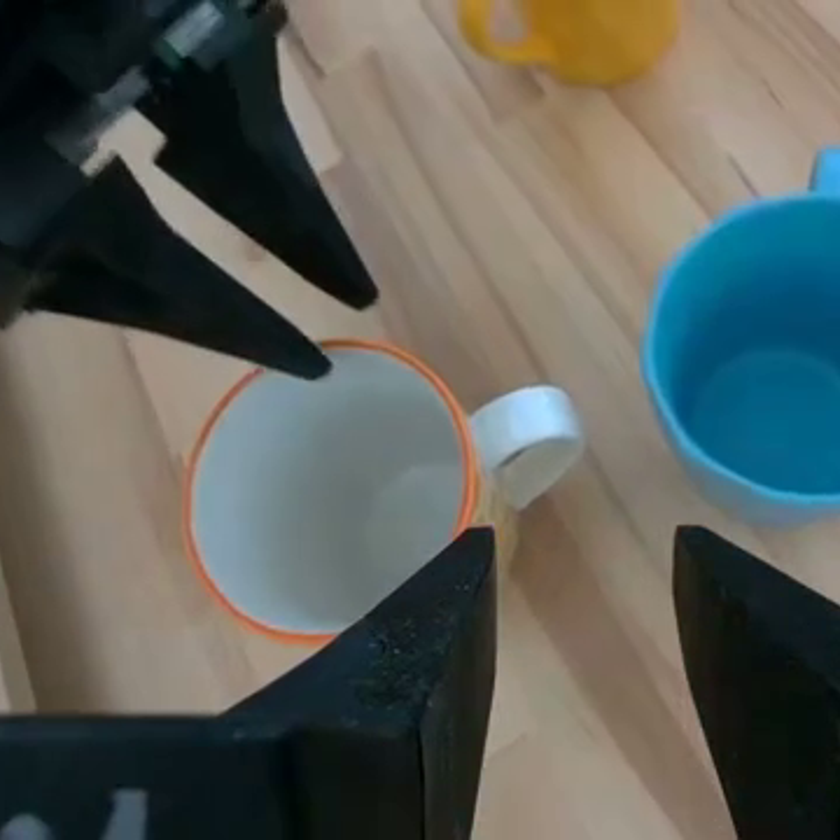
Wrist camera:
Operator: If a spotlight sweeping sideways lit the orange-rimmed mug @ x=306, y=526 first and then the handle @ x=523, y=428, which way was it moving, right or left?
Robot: right
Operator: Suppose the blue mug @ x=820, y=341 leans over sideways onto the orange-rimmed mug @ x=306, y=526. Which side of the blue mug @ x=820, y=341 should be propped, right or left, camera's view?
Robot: left
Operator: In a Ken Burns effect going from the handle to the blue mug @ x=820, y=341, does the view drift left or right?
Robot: right
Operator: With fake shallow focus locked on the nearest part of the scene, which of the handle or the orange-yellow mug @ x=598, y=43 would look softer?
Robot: the orange-yellow mug
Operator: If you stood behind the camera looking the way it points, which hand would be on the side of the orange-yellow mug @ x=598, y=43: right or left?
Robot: right
